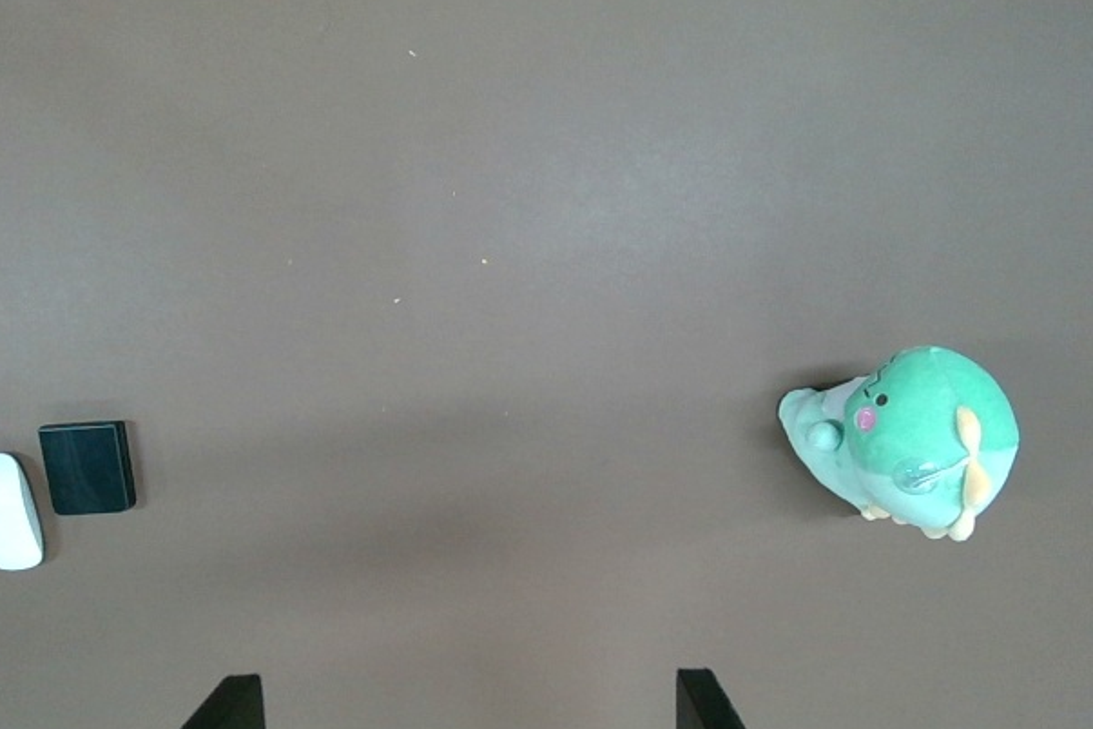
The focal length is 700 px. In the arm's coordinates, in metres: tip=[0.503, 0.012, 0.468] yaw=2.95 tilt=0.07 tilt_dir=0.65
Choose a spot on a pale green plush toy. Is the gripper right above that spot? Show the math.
Pale green plush toy: at (914, 443)
Spot straight below the gripper: (525, 405)
Error right in the image ≈ 0.257 m
Error up in the image ≈ -0.002 m
Image right, in the arm's axes = (cos(yaw), sin(yaw)) = (cos(2.95), sin(2.95)) = (-0.982, 0.190)
Image up, in the arm's axes = (-sin(yaw), cos(yaw)) = (-0.190, -0.982)
Move = error right × image right + error up × image up = 0.257 × (-0.982, 0.190) + (-0.002) × (-0.190, -0.982) = (-0.252, 0.051) m
Target = tip + move = (0.503, 0.012) + (-0.252, 0.051) = (0.251, 0.063) m
Distance to move = √((-0.252)² + 0.051²) = 0.257 m
Lined up (within 0.02 m)? 0.257 ≥ 0.02, so no
